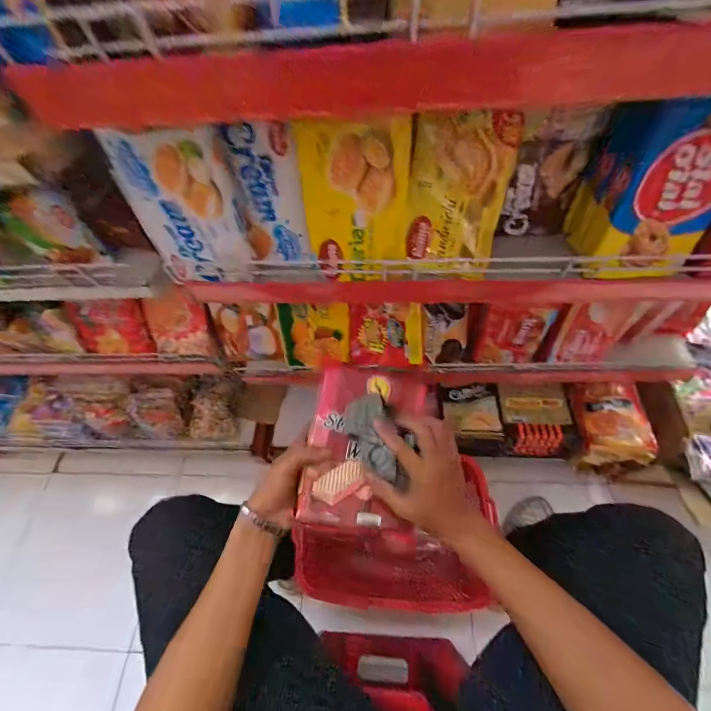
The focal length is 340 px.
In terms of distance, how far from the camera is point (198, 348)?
0.672 metres

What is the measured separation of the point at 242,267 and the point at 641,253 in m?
0.511

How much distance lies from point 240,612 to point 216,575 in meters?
0.047

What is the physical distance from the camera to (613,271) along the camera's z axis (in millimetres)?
448

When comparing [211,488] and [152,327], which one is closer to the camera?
[152,327]

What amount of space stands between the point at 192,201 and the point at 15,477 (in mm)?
1264

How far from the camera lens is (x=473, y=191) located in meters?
0.420

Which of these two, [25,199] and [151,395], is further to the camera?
[151,395]

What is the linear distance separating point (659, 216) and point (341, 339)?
47.3 cm

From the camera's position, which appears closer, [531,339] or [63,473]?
[531,339]

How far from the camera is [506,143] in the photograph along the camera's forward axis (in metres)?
0.379

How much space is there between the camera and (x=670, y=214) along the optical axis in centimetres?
39.1

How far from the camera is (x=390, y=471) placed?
0.396 meters

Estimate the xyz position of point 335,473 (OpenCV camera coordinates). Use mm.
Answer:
(-24, 143, 417)

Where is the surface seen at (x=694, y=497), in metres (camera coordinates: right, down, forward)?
(0.702, 0.293, 0.708)

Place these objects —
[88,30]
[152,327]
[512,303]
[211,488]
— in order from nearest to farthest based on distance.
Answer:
[88,30] < [512,303] < [152,327] < [211,488]

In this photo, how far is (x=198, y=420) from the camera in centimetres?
90.4

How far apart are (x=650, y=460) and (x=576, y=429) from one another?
0.149 m

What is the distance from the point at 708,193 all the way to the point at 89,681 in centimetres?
172.4

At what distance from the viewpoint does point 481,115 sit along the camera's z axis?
378 mm

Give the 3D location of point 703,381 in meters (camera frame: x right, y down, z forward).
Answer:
(0.790, 0.059, 0.778)

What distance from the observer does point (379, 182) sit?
1.287 feet

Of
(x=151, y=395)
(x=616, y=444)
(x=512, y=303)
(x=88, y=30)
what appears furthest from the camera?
(x=151, y=395)
